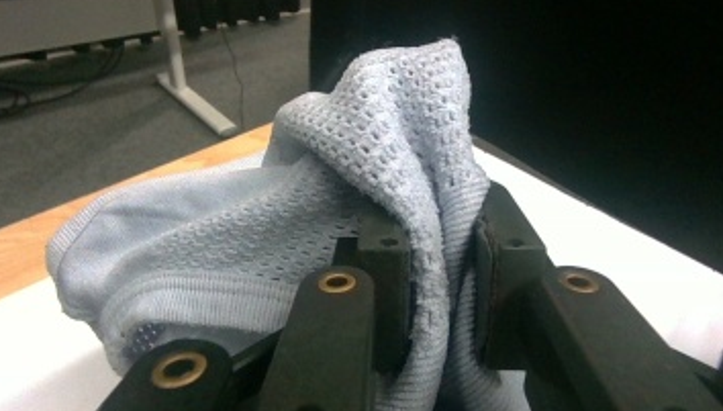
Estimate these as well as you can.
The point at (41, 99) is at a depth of 5.3 feet.
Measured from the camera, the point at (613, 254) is 1.3 feet away.
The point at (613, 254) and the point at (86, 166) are 4.7 feet apart.
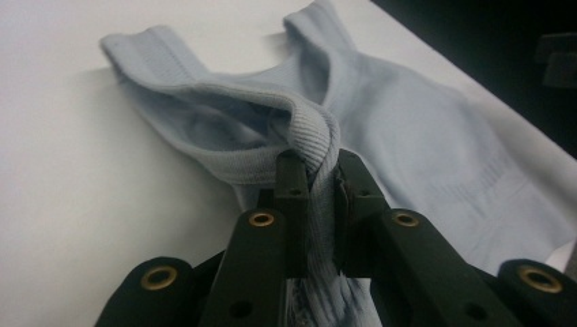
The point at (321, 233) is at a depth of 0.3 feet.
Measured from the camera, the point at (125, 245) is 0.5 feet away.
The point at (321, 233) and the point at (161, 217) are 0.4 feet apart.
